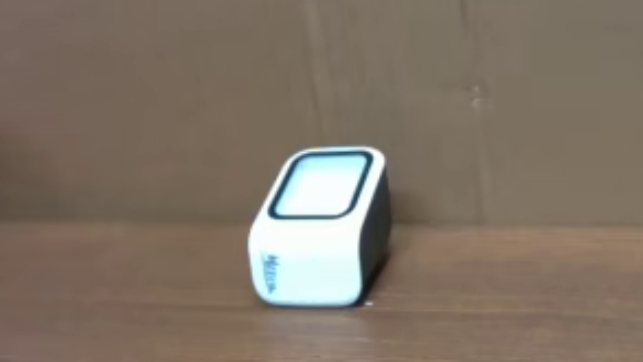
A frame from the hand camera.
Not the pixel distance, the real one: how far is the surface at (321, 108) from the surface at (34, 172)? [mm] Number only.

369

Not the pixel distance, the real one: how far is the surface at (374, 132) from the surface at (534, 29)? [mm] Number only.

171

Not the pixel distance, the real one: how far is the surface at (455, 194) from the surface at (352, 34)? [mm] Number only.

165

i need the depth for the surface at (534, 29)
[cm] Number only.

56.2

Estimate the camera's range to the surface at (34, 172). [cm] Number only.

85.9

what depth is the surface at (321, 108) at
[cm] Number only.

67.2

